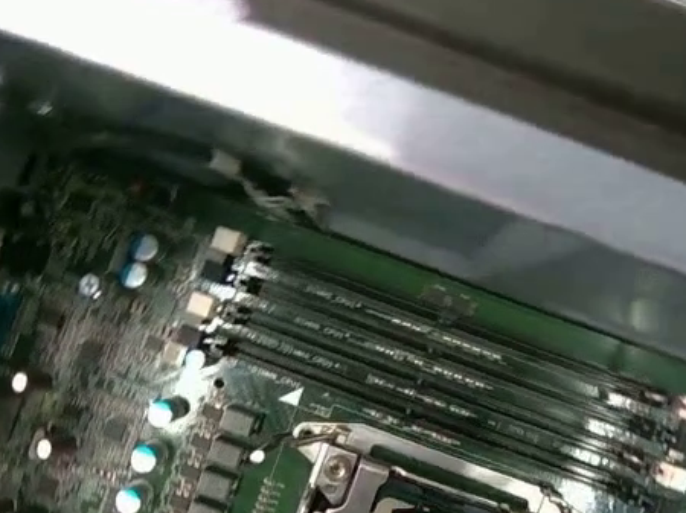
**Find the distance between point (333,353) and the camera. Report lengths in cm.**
19.2 cm

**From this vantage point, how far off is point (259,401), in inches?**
7.6 in

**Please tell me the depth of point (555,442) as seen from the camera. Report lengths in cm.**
18.4 cm

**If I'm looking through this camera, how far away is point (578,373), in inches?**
7.3 in

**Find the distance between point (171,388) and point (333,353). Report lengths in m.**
0.054 m

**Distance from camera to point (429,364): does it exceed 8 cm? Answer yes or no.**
yes

